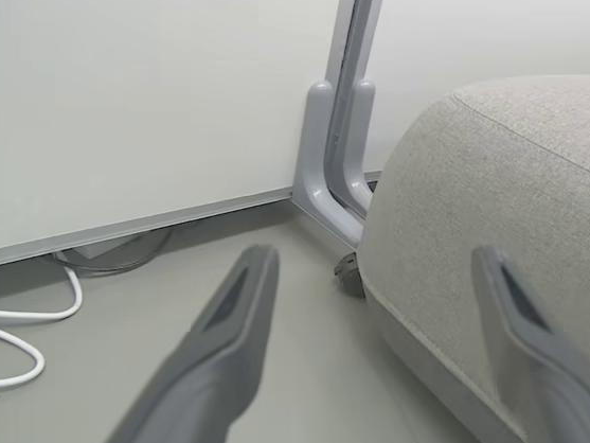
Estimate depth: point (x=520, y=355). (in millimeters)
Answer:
Approximately 71 millimeters.
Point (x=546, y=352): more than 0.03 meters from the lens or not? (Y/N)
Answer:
Y
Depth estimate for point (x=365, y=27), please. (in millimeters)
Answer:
The depth is 698 millimeters.
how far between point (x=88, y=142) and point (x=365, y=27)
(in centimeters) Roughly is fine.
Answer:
Around 38 centimeters.
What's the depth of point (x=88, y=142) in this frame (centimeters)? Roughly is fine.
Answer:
Maybe 58 centimeters.
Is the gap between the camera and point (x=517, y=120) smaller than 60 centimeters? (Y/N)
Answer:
Y
